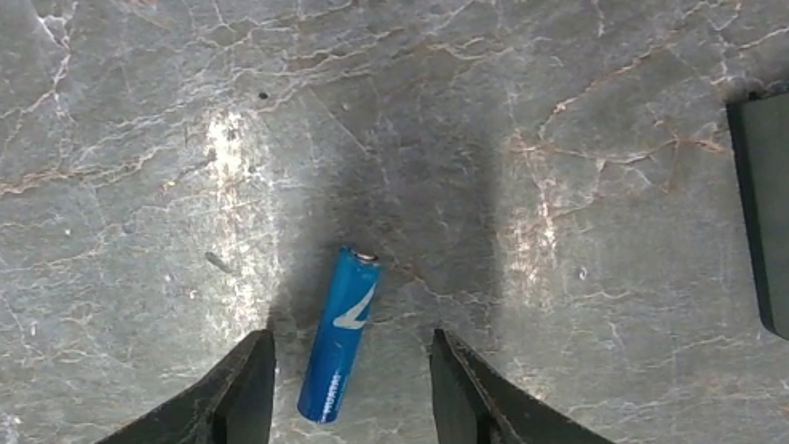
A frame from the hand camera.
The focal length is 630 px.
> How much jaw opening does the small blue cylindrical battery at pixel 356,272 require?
Around 1.0 centimetres
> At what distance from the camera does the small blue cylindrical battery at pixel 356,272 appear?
Around 14.0 centimetres
